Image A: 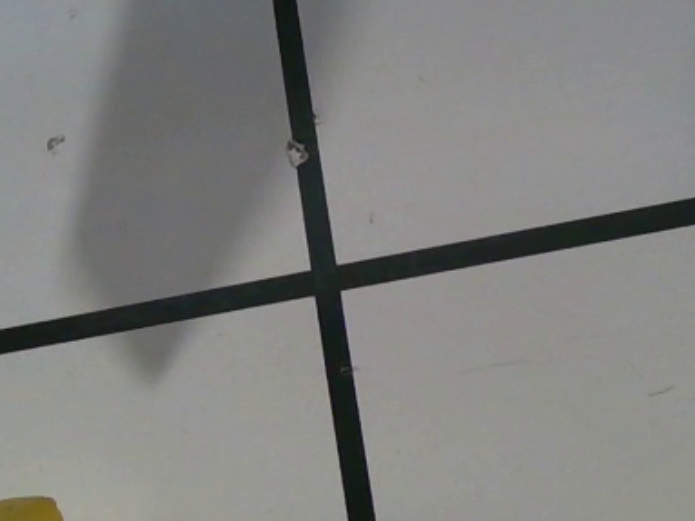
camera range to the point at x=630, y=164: 0.103 m
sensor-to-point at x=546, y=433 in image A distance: 0.099 m
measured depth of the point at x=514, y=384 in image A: 0.101 m
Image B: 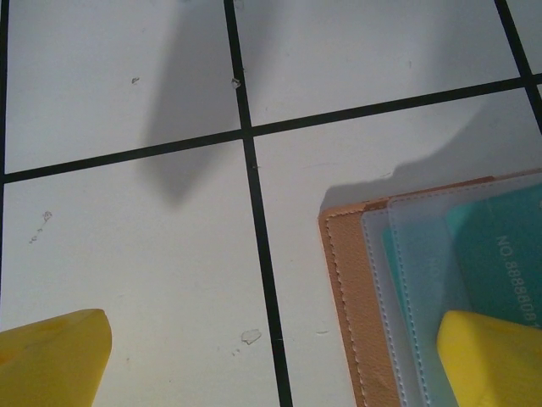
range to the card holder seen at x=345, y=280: 0.105 m
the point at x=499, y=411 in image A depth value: 0.101 m
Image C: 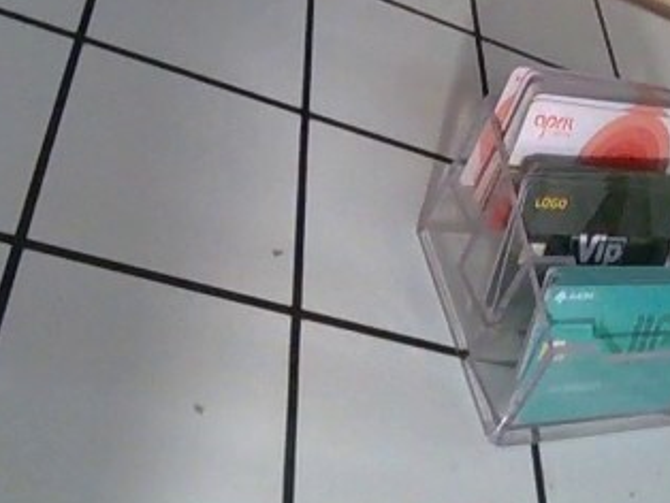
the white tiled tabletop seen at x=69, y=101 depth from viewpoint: 0.313 m
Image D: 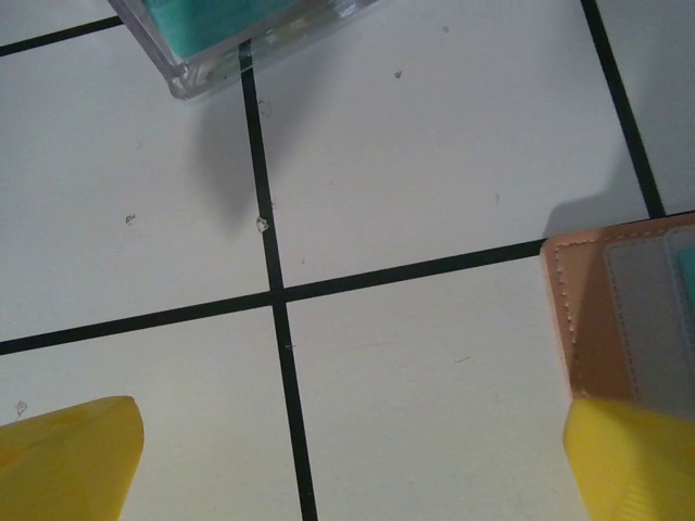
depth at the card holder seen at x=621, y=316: 0.104 m
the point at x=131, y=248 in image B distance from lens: 0.119 m
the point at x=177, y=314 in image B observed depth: 0.112 m
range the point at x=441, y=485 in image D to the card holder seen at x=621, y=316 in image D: 0.060 m
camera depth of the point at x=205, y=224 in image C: 0.312 m
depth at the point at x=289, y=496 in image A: 0.104 m
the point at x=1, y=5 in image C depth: 0.322 m
